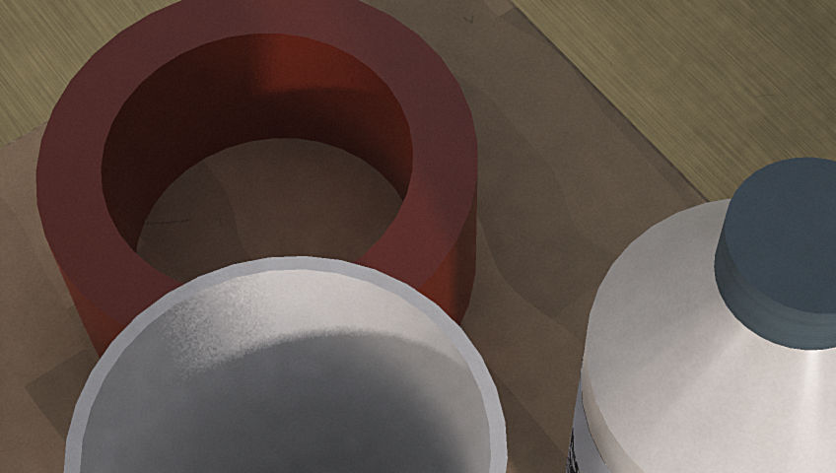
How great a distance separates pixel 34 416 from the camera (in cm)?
41.5

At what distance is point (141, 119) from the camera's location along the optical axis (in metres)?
0.417

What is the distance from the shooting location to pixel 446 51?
1.544 feet

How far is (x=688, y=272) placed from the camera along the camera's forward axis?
291 mm

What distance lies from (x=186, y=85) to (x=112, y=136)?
0.029 m

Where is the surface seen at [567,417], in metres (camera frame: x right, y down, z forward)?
(0.038, 0.046, 0.412)

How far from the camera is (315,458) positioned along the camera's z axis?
1.236 feet

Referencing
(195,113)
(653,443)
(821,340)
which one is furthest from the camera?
(195,113)

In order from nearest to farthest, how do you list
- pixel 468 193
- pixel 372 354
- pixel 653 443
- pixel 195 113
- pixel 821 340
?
pixel 821 340 → pixel 653 443 → pixel 372 354 → pixel 468 193 → pixel 195 113

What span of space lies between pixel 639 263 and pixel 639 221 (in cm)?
13.4

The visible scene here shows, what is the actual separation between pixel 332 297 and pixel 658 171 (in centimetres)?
15.2

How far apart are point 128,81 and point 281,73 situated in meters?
0.043

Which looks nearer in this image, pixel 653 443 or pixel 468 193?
pixel 653 443

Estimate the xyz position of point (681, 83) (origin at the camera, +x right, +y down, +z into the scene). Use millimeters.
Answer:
(199, -116, 1229)

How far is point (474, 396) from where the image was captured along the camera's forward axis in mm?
309

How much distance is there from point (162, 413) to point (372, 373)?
0.044 metres

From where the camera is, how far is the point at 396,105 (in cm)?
40.7

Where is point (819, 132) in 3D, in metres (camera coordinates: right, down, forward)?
(0.297, -0.077, 1.204)

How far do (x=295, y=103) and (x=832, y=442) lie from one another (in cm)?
20.4

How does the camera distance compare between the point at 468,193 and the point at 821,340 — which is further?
the point at 468,193

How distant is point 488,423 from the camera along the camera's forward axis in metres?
0.301

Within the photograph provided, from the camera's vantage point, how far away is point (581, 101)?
1.512 ft

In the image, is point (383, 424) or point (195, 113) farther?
point (195, 113)
